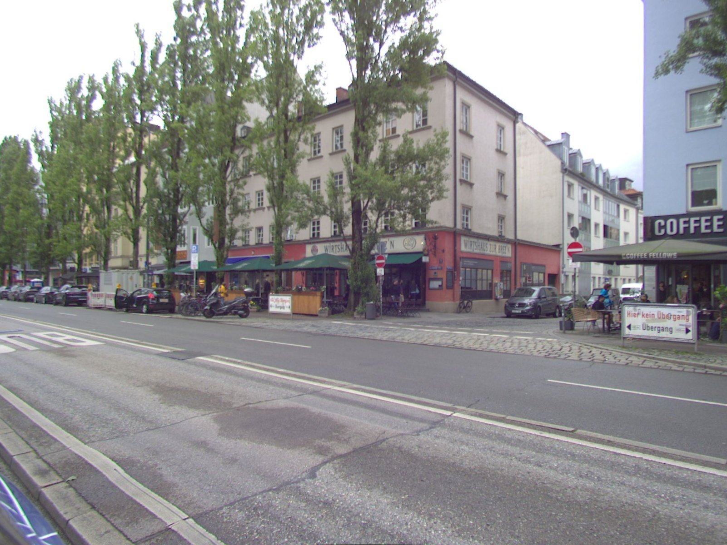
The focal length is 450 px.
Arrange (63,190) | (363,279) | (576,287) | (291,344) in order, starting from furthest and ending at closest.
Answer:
(63,190), (576,287), (363,279), (291,344)

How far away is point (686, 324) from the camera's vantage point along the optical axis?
9.75 m

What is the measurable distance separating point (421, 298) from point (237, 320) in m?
10.8

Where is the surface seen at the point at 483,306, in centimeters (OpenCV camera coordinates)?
(763, 210, 2858)

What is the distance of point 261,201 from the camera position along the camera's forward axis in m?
37.9

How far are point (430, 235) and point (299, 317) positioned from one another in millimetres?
8886

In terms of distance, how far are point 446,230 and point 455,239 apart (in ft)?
3.01

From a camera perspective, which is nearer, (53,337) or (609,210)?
(53,337)

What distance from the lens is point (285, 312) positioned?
19.4 meters

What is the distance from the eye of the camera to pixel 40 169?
194 ft

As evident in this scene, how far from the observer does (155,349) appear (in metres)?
9.76

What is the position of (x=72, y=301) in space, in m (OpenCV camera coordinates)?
(-21.28, 2.09, 33.63)

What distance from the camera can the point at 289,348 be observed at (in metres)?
11.0

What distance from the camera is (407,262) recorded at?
2574 centimetres

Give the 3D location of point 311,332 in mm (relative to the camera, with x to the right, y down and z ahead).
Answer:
(-1803, 2037, 15914)

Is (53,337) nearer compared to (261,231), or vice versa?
(53,337)

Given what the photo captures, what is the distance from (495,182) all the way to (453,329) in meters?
16.9

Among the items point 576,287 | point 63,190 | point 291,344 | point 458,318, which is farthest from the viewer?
point 63,190

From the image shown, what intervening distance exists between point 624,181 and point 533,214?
30741 mm

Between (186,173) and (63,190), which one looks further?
(63,190)

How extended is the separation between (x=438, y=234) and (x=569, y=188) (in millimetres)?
22871

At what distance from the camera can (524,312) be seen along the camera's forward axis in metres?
25.1

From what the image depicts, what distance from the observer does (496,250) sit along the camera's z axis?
30015mm
